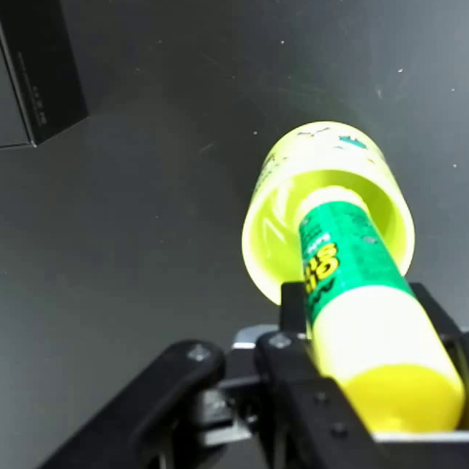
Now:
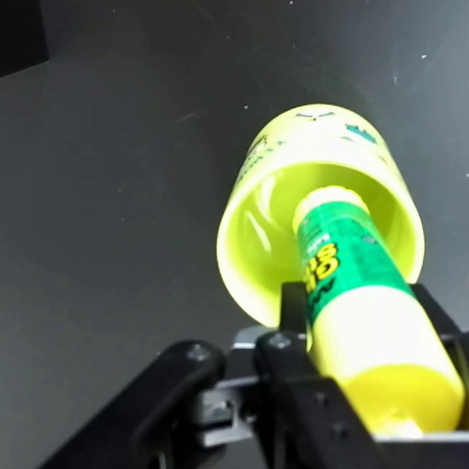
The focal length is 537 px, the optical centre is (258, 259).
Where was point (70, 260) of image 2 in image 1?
[120, 283]
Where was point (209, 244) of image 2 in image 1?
[235, 248]
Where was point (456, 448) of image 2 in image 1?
on the gripper
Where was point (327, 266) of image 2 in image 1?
moved
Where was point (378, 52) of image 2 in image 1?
[361, 72]
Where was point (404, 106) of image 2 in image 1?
[390, 115]
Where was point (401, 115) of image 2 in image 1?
[389, 122]
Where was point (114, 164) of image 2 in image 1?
[150, 195]
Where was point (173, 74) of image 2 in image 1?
[191, 113]
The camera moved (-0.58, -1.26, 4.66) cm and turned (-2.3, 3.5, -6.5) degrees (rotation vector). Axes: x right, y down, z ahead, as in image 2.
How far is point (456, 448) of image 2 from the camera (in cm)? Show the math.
Same point in image 1: it moves with the camera, so can't triangulate
Estimated depth ≈ 9.4 cm
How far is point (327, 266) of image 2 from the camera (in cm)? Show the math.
Same point in image 1: it moved, so can't triangulate
Estimated depth ≈ 16.1 cm
